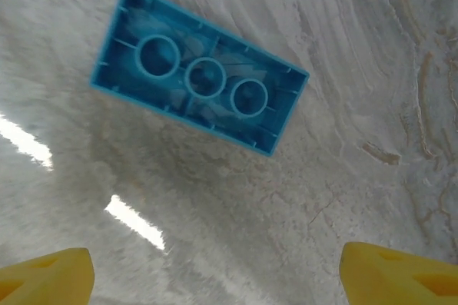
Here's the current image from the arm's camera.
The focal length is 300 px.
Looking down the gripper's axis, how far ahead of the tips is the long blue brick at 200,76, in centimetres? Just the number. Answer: 3.0
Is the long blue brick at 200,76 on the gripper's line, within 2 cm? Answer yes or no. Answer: No.
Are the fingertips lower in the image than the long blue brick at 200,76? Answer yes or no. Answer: Yes.
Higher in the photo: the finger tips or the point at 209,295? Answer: The finger tips.
